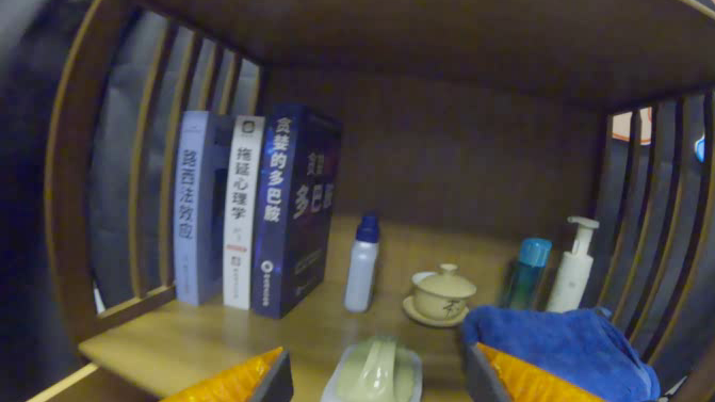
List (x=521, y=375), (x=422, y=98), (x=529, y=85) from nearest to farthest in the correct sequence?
1. (x=521, y=375)
2. (x=529, y=85)
3. (x=422, y=98)

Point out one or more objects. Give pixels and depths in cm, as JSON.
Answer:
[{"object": "lidded teacup", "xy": [441, 293], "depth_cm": 37.7}, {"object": "teal bottle", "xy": [526, 272], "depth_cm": 38.5}, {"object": "wooden countertop", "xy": [194, 347], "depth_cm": 28.4}, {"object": "pump bottle", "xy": [573, 266], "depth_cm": 37.1}, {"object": "small white bottle", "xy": [362, 263], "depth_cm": 41.6}, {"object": "blue cloth", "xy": [562, 347], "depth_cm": 26.0}]

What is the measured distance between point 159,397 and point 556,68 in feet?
1.731

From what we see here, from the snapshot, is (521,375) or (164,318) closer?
(521,375)

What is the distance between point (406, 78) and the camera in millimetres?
487

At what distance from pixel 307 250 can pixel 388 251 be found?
0.427ft

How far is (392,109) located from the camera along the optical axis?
0.495m

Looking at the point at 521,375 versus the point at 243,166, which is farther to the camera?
the point at 243,166

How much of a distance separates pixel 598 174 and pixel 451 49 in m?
0.294

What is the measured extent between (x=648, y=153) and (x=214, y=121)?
1.694 ft

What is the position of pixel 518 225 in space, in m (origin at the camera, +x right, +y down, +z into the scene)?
(0.232, 0.039, 0.467)

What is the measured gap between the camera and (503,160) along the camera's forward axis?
46.7 cm

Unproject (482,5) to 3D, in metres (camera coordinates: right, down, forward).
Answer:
(0.098, -0.188, 0.233)

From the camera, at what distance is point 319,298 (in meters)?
0.453

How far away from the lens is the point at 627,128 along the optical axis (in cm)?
37.3

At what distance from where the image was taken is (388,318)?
413mm

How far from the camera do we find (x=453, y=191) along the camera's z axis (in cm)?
48.5

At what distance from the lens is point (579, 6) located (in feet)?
0.601
